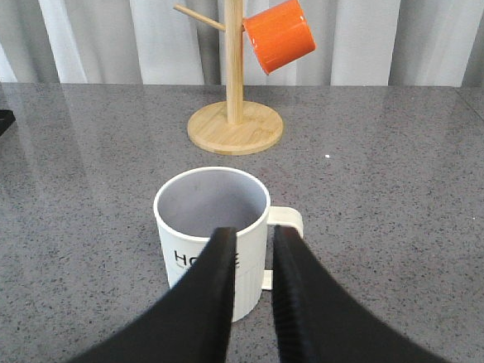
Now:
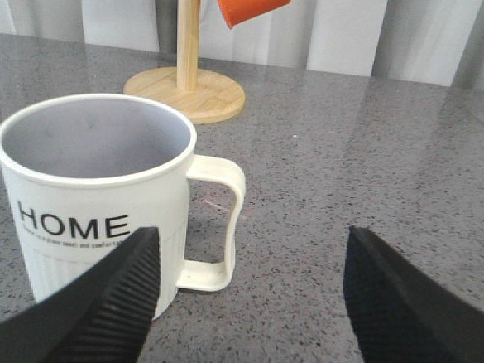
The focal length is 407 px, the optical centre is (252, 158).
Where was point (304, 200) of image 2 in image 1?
[340, 213]
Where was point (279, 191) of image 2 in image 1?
[320, 207]
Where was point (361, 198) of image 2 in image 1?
[384, 207]
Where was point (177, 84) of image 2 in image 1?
[228, 120]
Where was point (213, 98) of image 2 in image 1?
[258, 129]
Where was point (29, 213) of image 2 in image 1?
[182, 257]
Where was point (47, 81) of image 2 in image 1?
[127, 127]
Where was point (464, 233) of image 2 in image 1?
[465, 229]
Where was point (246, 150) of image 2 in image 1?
[290, 174]
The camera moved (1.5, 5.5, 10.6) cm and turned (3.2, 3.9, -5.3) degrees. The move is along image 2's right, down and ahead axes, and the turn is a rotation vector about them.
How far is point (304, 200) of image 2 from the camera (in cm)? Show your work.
Same point in image 1: (340, 213)
Lens distortion: small
With the camera's turn undone = (340, 213) rotated by (-3.2, -3.9, 5.3) degrees = (306, 242)
Parallax in y = 242 − 200 = 42 px
Pixels from centre = 242 − 158 = 84 px
Depth = (focal length × move down − pixels from centre × move ahead) ÷ parallax = (407 × 5.5 − 84 × 10.6) ÷ 42 = (2238.5 − 890.4) ÷ 42 = 1348.1 ÷ 42 = 32.1 cm
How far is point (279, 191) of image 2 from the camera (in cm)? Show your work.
Same point in image 1: (320, 207)
Lens distortion: small
With the camera's turn undone = (320, 207) rotated by (-3.2, -3.9, 5.3) degrees = (286, 235)
Parallax in y = 235 − 191 = 44 px
Pixels from centre = 235 − 158 = 77 px
Depth = (focal length × move down − pixels from centre × move ahead) ÷ parallax = (407 × 5.5 − 77 × 10.6) ÷ 44 = (2238.5 − 816.2) ÷ 44 = 1422.3 ÷ 44 = 32.3 cm
